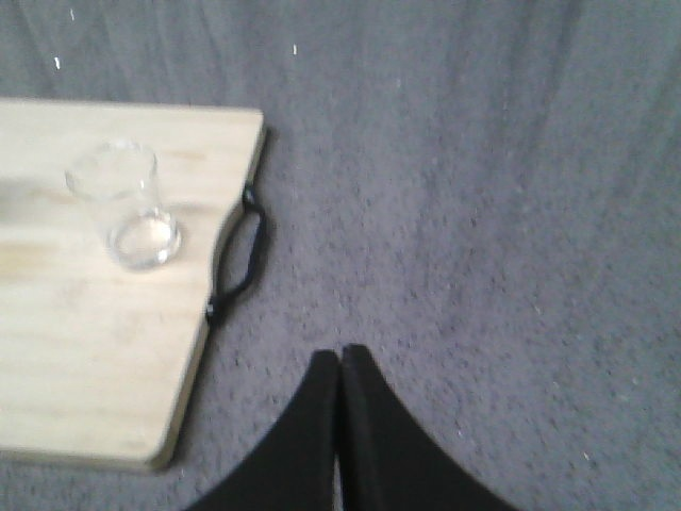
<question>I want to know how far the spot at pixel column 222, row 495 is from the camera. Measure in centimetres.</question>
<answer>I'd estimate 6.4 centimetres.</answer>
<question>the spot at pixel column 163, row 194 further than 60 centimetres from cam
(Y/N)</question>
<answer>N</answer>
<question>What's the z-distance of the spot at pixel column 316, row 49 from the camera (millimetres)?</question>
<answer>Around 541 millimetres.</answer>
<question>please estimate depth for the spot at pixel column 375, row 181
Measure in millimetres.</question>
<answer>Looks like 399 millimetres.</answer>
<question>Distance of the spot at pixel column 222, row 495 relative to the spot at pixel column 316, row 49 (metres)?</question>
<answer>It comes to 0.531 metres.</answer>
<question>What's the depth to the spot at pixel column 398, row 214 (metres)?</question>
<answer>Estimated at 0.374 metres.</answer>
